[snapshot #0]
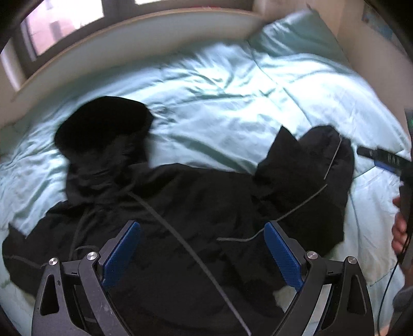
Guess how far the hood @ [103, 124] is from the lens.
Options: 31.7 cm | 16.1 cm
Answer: 31.7 cm
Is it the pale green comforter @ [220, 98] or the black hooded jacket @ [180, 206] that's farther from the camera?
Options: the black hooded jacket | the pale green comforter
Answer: the pale green comforter
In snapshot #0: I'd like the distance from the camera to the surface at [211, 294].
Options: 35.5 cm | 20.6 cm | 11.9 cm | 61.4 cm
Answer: 20.6 cm
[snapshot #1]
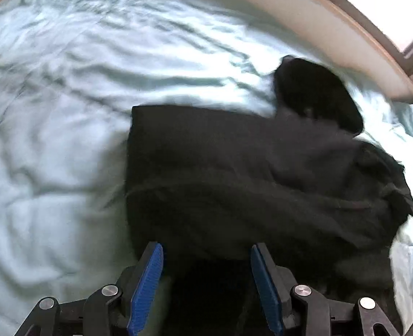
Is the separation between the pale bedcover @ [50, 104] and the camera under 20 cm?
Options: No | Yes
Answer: No
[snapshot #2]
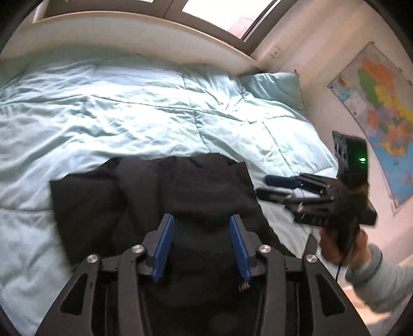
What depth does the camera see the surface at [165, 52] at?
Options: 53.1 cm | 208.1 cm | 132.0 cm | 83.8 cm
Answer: 53.1 cm
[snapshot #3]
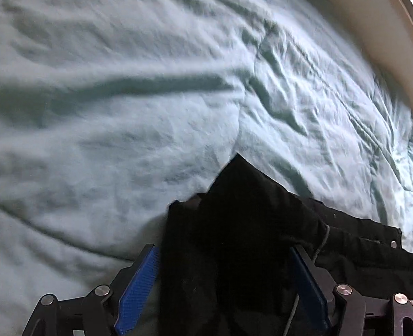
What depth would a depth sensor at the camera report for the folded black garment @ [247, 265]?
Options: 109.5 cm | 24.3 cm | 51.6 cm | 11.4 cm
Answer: 11.4 cm
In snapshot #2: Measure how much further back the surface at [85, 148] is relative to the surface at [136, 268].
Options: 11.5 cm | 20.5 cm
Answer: 20.5 cm
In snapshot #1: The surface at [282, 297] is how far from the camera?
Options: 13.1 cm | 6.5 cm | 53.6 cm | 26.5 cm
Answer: 6.5 cm
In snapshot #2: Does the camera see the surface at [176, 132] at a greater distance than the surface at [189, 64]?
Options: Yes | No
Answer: No
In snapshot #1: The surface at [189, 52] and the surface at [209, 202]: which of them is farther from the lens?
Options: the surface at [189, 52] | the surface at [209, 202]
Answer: the surface at [189, 52]
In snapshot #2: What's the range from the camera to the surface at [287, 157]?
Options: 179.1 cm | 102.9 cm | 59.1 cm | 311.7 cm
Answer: 59.1 cm
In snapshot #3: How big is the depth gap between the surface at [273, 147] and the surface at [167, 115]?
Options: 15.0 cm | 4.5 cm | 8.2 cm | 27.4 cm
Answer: 4.5 cm
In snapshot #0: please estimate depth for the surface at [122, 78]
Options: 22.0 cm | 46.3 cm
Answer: 46.3 cm
